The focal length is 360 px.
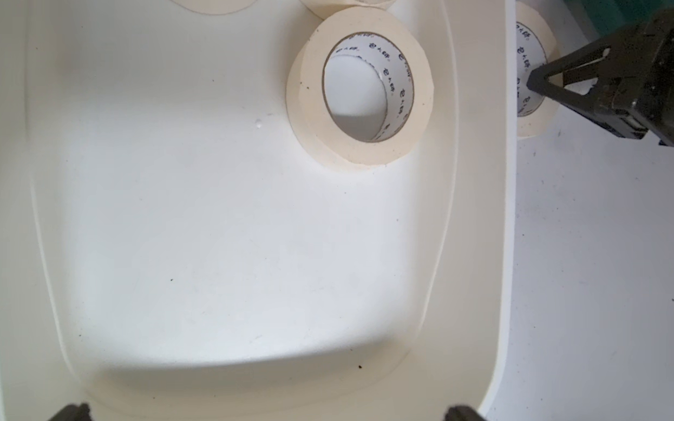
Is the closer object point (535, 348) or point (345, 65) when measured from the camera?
point (345, 65)

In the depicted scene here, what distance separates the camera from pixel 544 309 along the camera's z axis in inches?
16.78

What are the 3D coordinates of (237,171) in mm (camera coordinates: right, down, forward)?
(-82, -30, 284)

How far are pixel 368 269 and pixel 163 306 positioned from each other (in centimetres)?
17.7

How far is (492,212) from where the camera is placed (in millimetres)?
306

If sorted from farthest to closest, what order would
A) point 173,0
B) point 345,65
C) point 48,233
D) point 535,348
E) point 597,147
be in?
1. point 597,147
2. point 535,348
3. point 345,65
4. point 173,0
5. point 48,233

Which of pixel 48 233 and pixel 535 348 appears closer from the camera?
pixel 48 233

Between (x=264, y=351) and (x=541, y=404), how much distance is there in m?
0.310

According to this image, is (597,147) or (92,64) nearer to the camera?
(92,64)

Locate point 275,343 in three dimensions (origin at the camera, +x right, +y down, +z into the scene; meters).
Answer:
(-0.053, 0.104, 0.296)

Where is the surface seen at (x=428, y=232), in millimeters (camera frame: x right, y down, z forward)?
(80, 19, 358)

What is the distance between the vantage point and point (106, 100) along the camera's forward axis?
24.2 cm

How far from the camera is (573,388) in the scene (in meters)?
0.444

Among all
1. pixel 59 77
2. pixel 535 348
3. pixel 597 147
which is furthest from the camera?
pixel 597 147

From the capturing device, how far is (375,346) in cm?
33.3

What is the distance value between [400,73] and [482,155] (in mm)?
90

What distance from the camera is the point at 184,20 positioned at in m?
0.267

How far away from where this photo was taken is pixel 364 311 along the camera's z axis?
0.332 metres

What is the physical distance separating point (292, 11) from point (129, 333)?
27.6cm

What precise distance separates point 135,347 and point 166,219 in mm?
93

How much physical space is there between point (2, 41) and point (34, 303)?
138 mm

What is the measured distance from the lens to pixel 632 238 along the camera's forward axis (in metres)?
0.480

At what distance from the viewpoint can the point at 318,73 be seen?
278mm
